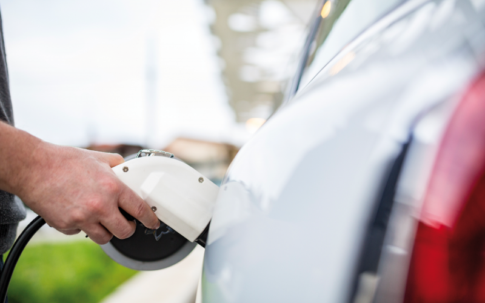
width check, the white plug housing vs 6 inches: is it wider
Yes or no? No.
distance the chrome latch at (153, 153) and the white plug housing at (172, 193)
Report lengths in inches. 2.6 inches.
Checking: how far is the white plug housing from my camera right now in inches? 17.7 inches.
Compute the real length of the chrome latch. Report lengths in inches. 1.7 inches.
